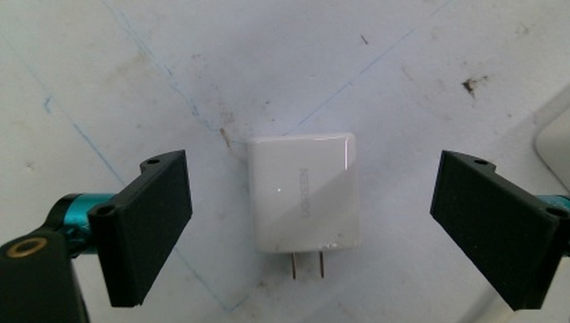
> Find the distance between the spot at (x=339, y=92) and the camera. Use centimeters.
~14.9 centimeters
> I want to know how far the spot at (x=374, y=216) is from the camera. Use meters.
~0.148 meters
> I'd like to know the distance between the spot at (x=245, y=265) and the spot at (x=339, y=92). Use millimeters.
~101 millimeters
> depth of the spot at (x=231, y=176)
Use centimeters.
~15.0 centimeters
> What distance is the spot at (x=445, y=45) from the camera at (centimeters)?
~14.9 centimeters
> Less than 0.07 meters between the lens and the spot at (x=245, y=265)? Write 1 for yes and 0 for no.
0
